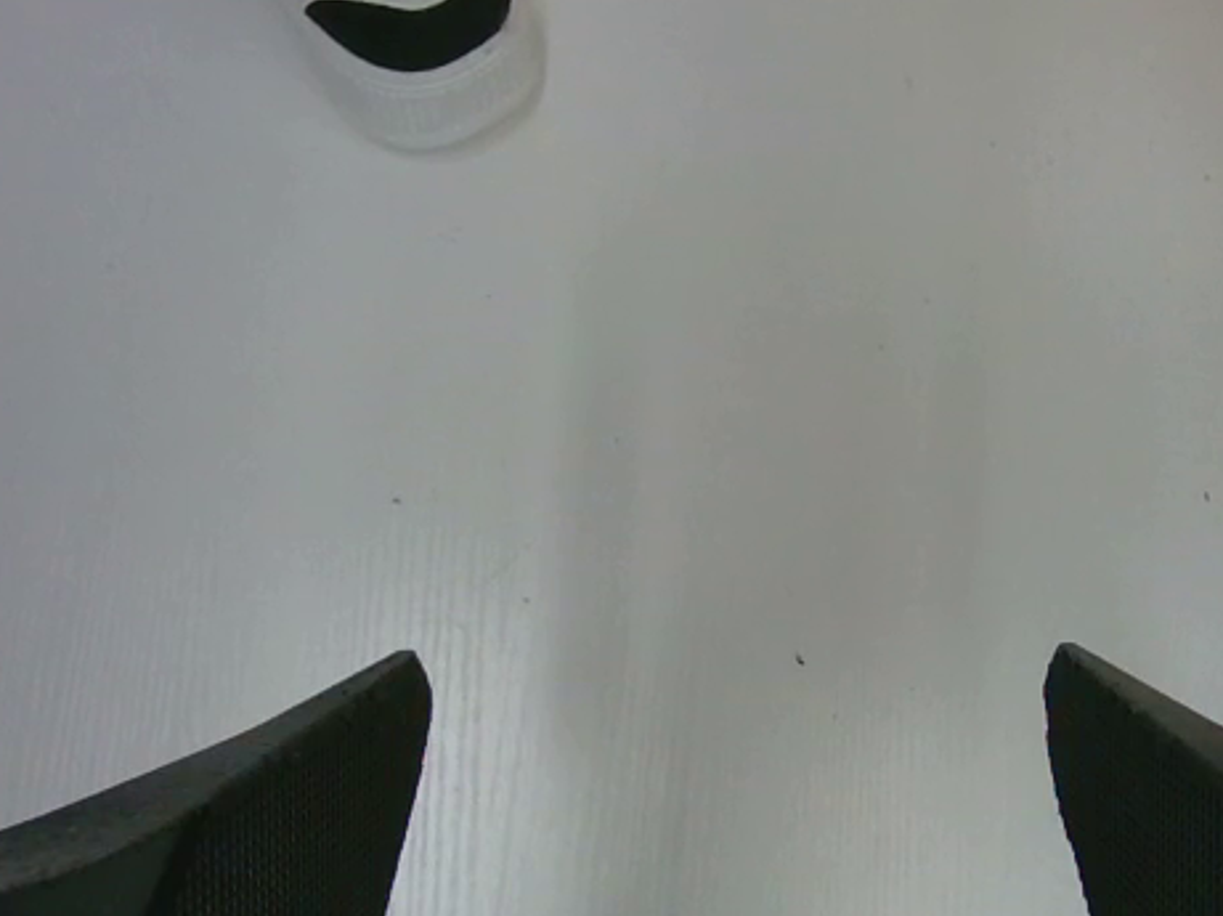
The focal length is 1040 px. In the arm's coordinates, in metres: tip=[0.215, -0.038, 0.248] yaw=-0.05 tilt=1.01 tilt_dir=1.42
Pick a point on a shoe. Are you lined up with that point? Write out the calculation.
Shoe: pixel (415, 27)
Going straight down, the gripper lands at: (631, 666)
Error right in the image ≈ -0.076 m
Error up in the image ≈ 0.203 m
Image right, in the arm's axes = (cos(yaw), sin(yaw)) = (cos(-0.05), sin(-0.05)) = (0.999, -0.050)
Image up, in the arm's axes = (-sin(yaw), cos(yaw)) = (0.050, 0.999)
Move = error right · image right + error up · image up = -0.076 · (0.999, -0.050) + 0.203 · (0.050, 0.999) = (-0.066, 0.207) m
Goal = tip + move = (0.215, -0.038) + (-0.066, 0.207) = (0.149, 0.169) m
Length of the move = √((-0.066)² + 0.207²) = 0.217 m
Lined up (within 0.02 m)? 0.217 ≥ 0.02, so no
